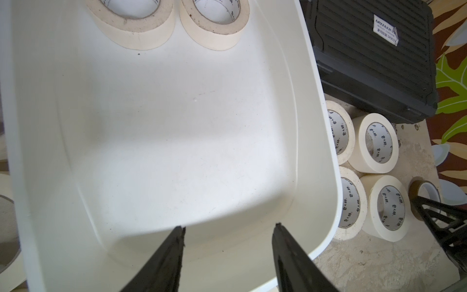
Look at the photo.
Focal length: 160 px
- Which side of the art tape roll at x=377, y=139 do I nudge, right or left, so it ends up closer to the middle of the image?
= right
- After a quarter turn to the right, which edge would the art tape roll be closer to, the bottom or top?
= bottom
